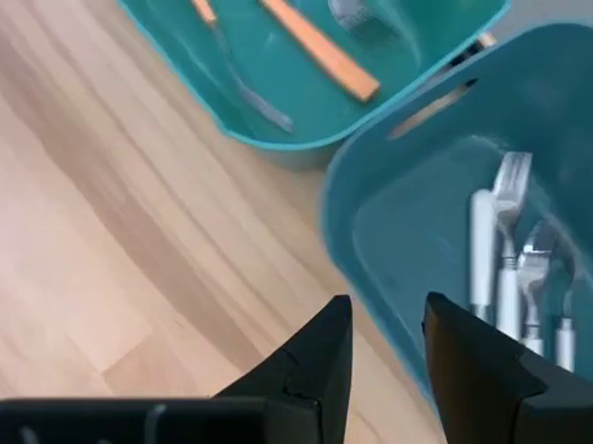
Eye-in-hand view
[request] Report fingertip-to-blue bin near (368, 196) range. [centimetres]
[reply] 20.1 centimeters
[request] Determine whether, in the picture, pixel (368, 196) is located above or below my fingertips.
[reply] above
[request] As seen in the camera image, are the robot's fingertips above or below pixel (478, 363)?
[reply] above
